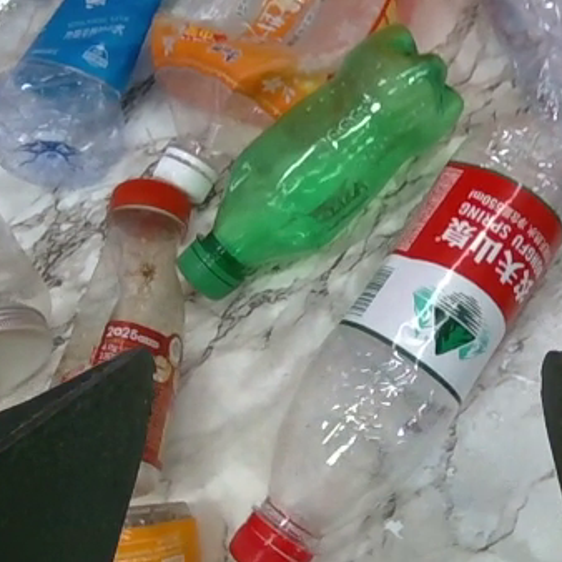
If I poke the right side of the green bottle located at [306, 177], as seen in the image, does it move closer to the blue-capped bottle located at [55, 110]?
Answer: Yes
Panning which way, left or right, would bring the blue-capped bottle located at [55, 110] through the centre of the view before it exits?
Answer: Left
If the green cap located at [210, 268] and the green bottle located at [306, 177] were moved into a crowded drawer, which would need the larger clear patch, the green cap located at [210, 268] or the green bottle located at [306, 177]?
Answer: The green bottle
